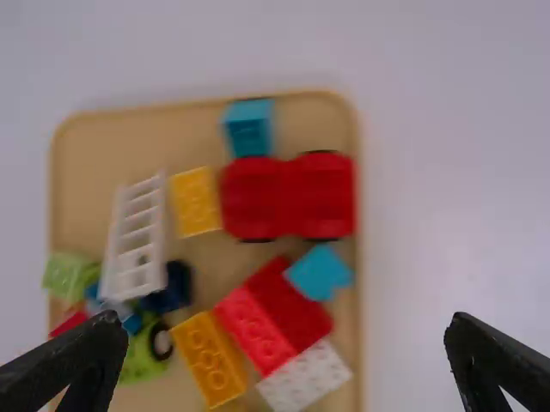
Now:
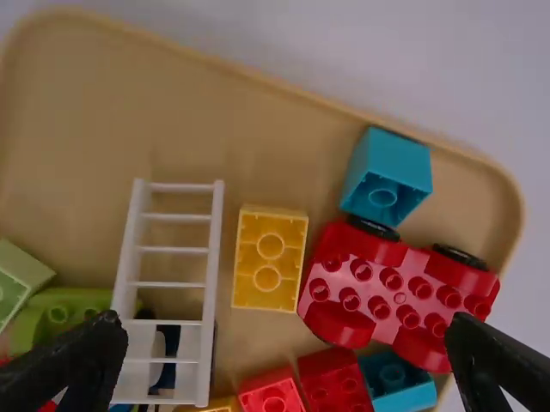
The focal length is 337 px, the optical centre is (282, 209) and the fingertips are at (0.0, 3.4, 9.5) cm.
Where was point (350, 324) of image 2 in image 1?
[258, 222]
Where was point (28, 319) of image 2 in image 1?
[80, 286]
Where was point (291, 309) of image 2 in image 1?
[220, 226]
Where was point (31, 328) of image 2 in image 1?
[80, 292]
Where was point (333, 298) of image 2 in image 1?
[241, 210]
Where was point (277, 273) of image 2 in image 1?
[203, 207]
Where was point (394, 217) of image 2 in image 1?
[265, 146]
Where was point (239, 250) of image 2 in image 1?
[175, 202]
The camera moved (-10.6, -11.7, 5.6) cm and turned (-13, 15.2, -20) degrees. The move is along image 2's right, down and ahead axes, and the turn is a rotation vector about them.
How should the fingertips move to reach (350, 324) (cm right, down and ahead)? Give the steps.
In image 1: (258, 222)
Lens distortion: small
Corrected for the turn = (258, 222) rotated by (13, -15.2, 20) degrees = (175, 118)
Parallax in y = 118 - 324 = -206 px
Pixels from centre = 118 - 209 = -91 px
Depth = (focal length · move down - pixels from centre · move ahead) / parallax = (337 · (-11.7) - (-91) · 5.6) / (-206) = (-3942.9 - (-509.6)) / (-206) = -3433.3 / (-206) = 16.7 cm
Right of the camera = (x - centre x) · depth / focal length = (350 - 282) · 16.7 / 337 = 3.4 cm
Down from the camera = (y - centre y) · depth / focal length = (324 - 209) · 16.7 / 337 = 5.7 cm
From the fingertips = (right, down, depth) - fingertips = (3.4, 5.7, 16.7) - (0.0, 3.4, 9.5) = (3.4, 2.3, 7.2) cm
If I closed now, would that point be between the fingertips? no
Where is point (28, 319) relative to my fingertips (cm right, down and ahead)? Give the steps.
In image 1: (80, 286)
Lens distortion: small
Corrected for the turn = (80, 286) rotated by (13, -15.2, 20) degrees = (-71, 110)
Parallax in y = 110 - 319 = -209 px
Pixels from centre = 110 - 209 = -99 px
Depth = (focal length · move down - pixels from centre · move ahead) / parallax = (337 · (-11.7) - (-99) · 5.6) / (-209) = (-3942.9 - (-554.4)) / (-209) = -3388.5 / (-209) = 16.2 cm
Right of the camera ≈ -12.4 cm
Down from the camera ≈ 5.4 cm
From the fingertips = (right, down, depth) - fingertips = (-12.4, 5.4, 16.2) - (0.0, 3.4, 9.5) = (-12.4, 2.0, 6.7) cm
If I closed now, would that point be between the fingertips? no
